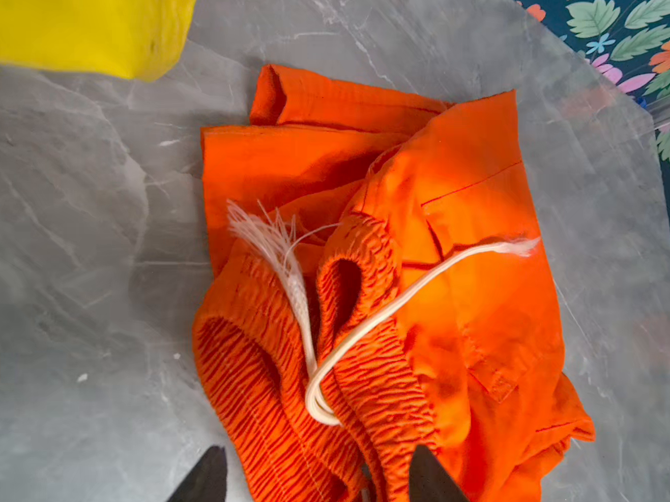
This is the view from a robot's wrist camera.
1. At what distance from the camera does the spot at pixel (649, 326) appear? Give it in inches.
18.1
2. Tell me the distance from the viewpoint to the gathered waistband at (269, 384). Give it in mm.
149
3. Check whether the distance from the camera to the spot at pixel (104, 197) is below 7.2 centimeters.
no
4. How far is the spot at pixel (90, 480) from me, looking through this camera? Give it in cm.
13.9
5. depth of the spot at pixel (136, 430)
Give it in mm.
152
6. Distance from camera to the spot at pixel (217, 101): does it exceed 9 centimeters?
yes
